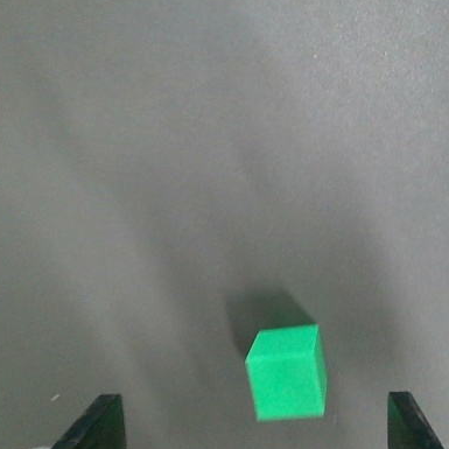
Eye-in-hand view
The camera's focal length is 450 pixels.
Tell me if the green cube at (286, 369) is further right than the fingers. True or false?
True
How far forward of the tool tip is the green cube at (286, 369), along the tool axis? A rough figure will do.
2 in
